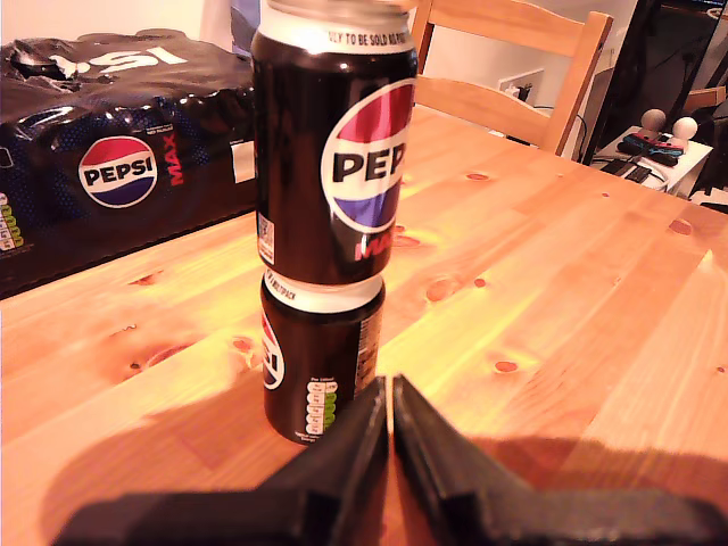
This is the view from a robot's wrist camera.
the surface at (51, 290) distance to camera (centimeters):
39
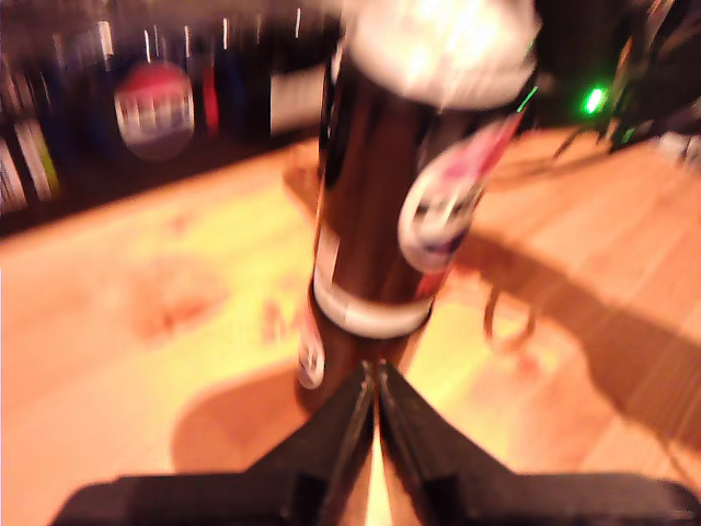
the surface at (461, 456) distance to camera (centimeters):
8
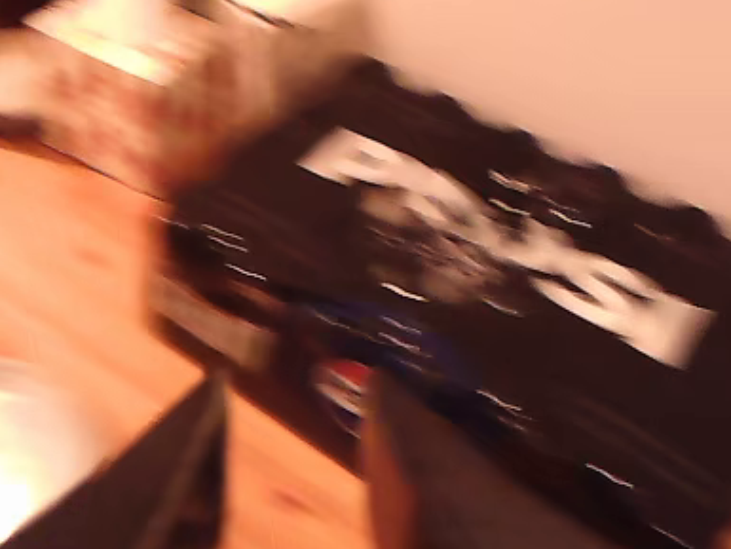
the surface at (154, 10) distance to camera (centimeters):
64
